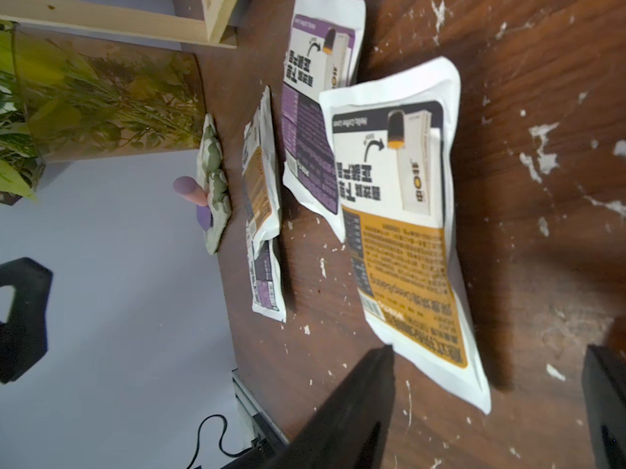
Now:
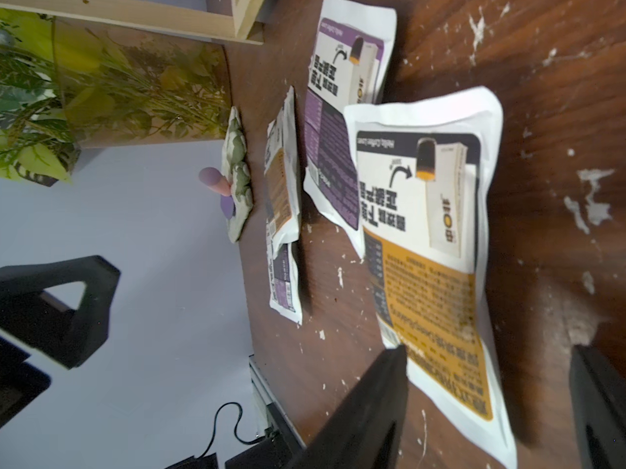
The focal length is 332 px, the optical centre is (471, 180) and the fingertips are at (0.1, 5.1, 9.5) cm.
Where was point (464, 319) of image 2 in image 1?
[437, 272]
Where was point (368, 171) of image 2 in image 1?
[344, 150]
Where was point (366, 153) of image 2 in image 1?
[342, 134]
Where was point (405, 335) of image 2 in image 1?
[385, 302]
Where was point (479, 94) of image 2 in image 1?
[440, 64]
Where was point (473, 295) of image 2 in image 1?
[444, 248]
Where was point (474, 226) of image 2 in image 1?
[441, 183]
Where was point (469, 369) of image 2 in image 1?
[443, 320]
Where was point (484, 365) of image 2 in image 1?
[456, 313]
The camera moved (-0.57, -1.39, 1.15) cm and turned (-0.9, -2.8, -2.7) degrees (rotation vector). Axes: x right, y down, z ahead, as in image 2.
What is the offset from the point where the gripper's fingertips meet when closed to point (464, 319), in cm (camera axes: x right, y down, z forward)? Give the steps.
Same point in image 1: (437, 272)
Lens distortion: small
Corrected for the turn = (437, 272) rotated by (0.9, 2.8, 2.7) degrees = (449, 265)
Parallax in y = 265 - 319 = -54 px
Pixels from centre = 265 - 180 = 85 px
Depth = (focal length · move down - pixels from centre · move ahead) / parallax = (332 · (-1.39) - 85 · 1.15) / (-54) = (-461.48 - 97.75) / (-54) = -559.23 / (-54) = 10.4 cm
Right of the camera ≈ -0.2 cm
Down from the camera ≈ 4.1 cm
Offset = (right, down, depth) - fingertips = (-0.2, 4.1, 10.4) - (0.1, 5.1, 9.5) = (-0.3, -1.0, 0.9) cm
Between the fingers? maybe
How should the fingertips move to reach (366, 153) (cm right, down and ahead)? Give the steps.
Same point in image 1: (342, 134)
Lens distortion: small
Corrected for the turn = (342, 134) rotated by (0.9, 2.8, 2.7) degrees = (362, 124)
Parallax in y = 124 - 153 = -29 px
Pixels from centre = 124 - 180 = -56 px
Depth = (focal length · move down - pixels from centre · move ahead) / parallax = (332 · (-1.39) - (-56) · 1.15) / (-29) = (-461.48 - (-64.4)) / (-29) = -397.08 / (-29) = 13.7 cm
Right of the camera = (x - centre x) · depth / focal length = (366 - 471) · 13.7 / 332 = -4.3 cm
Down from the camera = (y - centre y) · depth / focal length = (153 - 180) · 13.7 / 332 = -1.1 cm
Offset = (right, down, depth) - fingertips = (-4.3, -1.1, 13.7) - (0.1, 5.1, 9.5) = (-4.4, -6.2, 4.2) cm
Between the fingers? no
